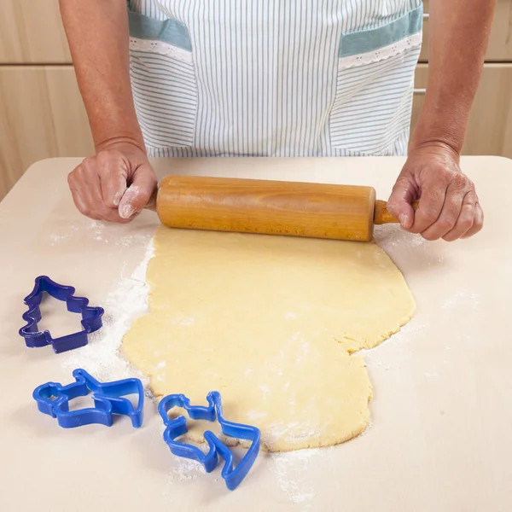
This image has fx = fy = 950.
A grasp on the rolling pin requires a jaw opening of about 6 centimetres.
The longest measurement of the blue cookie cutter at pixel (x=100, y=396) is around 10 centimetres.
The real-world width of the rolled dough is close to 25 centimetres.
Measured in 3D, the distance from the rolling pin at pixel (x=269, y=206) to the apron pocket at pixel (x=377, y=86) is 30 centimetres.
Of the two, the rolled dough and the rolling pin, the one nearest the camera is the rolled dough.
